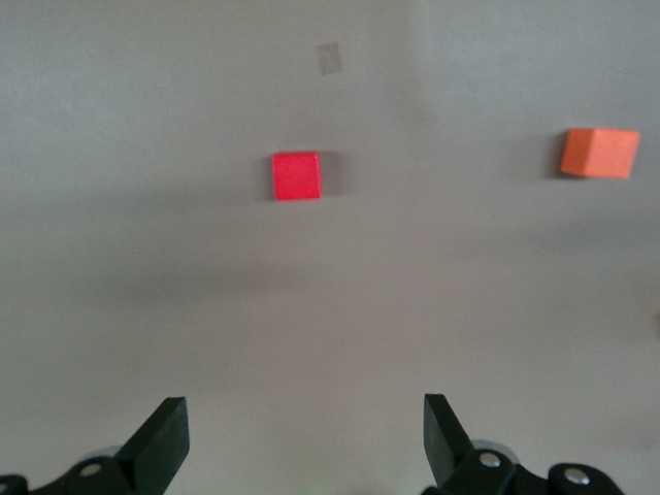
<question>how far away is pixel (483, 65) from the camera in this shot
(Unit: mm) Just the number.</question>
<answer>432</answer>
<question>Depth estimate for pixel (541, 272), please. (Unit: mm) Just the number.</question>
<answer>510</answer>
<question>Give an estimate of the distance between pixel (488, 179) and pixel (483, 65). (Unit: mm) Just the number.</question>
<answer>126</answer>
